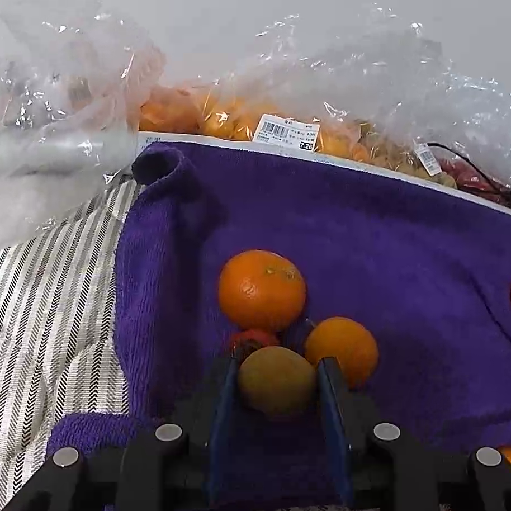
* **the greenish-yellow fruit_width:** 27 mm.
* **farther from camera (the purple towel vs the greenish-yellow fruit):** The purple towel.
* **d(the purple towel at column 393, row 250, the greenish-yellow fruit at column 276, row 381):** 171 mm.
